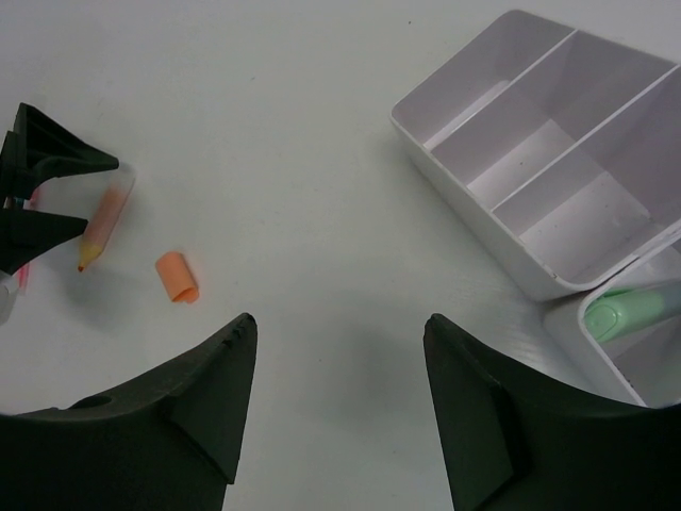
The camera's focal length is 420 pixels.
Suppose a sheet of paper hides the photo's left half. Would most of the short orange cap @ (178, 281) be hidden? Yes
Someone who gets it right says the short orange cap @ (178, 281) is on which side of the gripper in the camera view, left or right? Left
